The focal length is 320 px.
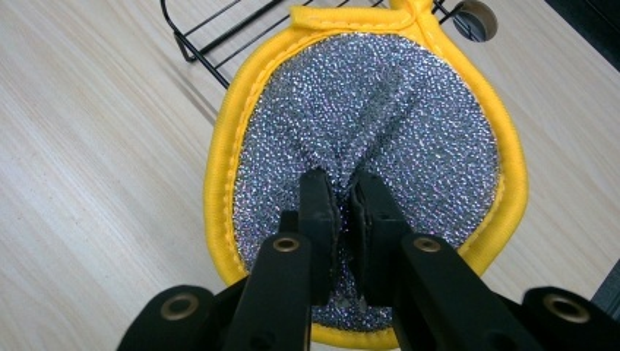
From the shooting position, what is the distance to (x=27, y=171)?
23.6cm

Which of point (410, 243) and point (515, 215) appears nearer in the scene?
point (410, 243)

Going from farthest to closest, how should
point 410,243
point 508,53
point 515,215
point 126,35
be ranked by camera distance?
point 508,53 → point 126,35 → point 515,215 → point 410,243

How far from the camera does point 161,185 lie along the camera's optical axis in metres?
0.247

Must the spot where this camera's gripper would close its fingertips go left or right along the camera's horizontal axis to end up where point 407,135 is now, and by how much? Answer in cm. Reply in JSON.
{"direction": "right", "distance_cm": 2.5}

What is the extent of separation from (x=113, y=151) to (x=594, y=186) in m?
0.430

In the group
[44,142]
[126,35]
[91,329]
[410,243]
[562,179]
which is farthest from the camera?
[562,179]

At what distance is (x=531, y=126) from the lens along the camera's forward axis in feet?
1.003

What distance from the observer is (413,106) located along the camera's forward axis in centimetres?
11.0

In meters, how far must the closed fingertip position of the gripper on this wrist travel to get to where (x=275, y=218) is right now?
0.023

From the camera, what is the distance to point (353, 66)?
0.364 feet

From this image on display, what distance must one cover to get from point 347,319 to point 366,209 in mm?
39

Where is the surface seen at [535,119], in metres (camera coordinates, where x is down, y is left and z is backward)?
(-0.055, -0.221, -0.308)

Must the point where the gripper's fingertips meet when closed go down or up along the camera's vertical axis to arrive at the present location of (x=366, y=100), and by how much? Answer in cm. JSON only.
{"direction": "up", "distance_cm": 3.3}

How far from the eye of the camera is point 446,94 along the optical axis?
0.361 feet

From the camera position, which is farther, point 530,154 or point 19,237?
point 530,154

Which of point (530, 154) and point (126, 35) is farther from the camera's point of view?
point (530, 154)

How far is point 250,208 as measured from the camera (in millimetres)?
116

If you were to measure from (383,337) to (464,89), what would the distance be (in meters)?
0.086

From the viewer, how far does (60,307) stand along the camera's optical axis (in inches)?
8.70

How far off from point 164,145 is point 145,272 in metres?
0.098

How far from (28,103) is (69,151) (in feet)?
0.168

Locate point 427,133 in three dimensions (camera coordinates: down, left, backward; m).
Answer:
(-0.014, -0.041, -0.111)

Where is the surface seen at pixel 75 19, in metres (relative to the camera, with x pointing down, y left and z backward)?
(-0.131, 0.197, -0.265)

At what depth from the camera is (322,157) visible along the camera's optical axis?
0.110 m

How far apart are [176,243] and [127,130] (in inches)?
3.87

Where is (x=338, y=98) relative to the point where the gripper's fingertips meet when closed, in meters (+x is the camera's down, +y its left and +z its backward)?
(-0.033, -0.001, 0.001)
